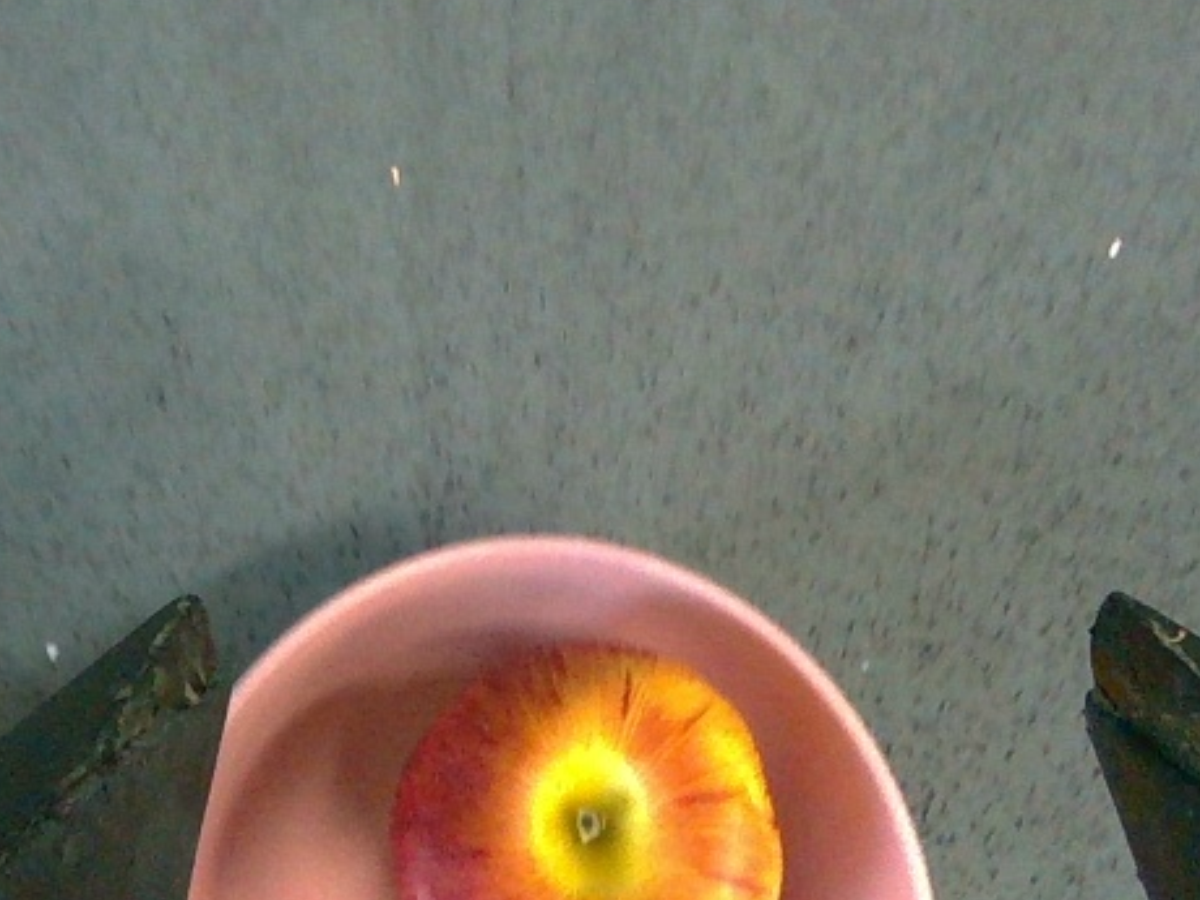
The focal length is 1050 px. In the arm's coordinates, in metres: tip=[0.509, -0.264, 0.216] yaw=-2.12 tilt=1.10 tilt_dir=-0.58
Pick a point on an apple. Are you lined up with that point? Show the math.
Apple: pixel (585, 838)
Going straight down, the gripper lands at: (549, 794)
Error right in the picture ≈ 0.006 m
Error up in the picture ≈ -0.007 m
Picture right, in the arm's axes = (cos(yaw), sin(yaw)) = (cos(-2.12), sin(-2.12)) = (-0.522, -0.853)
Picture up, in the arm's axes = (-sin(yaw), cos(yaw)) = (0.853, -0.522)
Move = error right · picture right + error up · picture up = 0.006 · (-0.522, -0.853) + (-0.007) · (0.853, -0.522) = (-0.009, -0.001) m
Target = tip + move = (0.509, -0.264) + (-0.009, -0.001) = (0.500, -0.265) m
Length of the move = √((-0.009)² + (-0.001)²) = 0.009 m
Lined up (within 0.02 m)? 0.009 < 0.02, so yes
